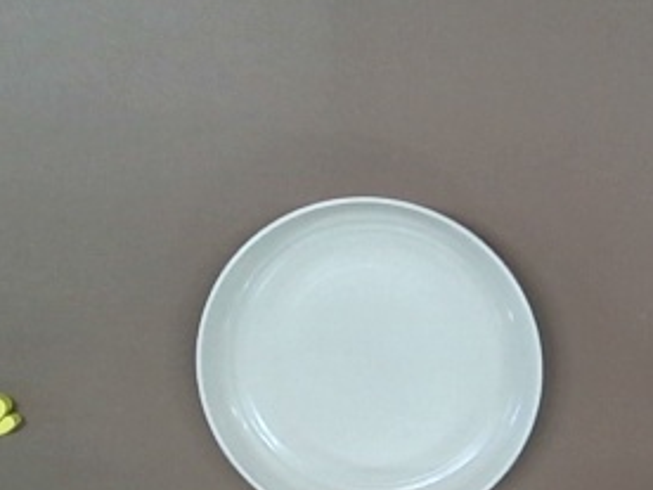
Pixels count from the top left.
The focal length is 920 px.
The depth at the spot at (552, 204) is 518 mm.
The spot at (27, 110) is at a depth of 571 mm.
The camera is separated from the spot at (119, 382) by 582 mm.
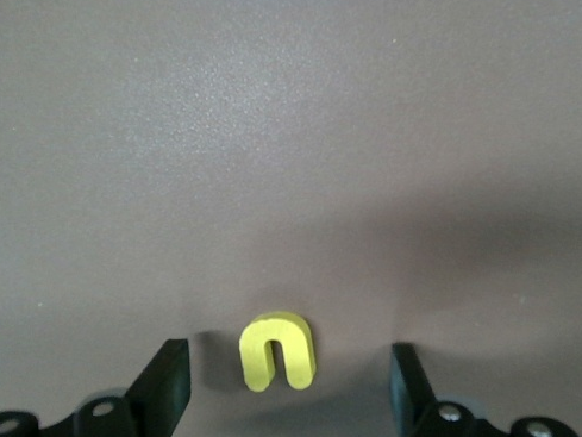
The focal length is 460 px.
The depth at the spot at (267, 235) is 158 mm.
The spot at (371, 101) is at a depth of 145 mm.
The camera is separated from the spot at (168, 139) by 163 mm.
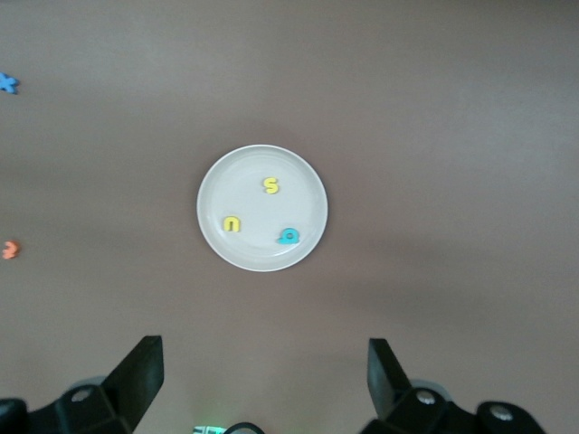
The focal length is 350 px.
The depth at the spot at (547, 18) is 495 mm.
The spot at (137, 228) is at a depth of 569 mm.
The camera is separated from the spot at (387, 240) by 568 mm.
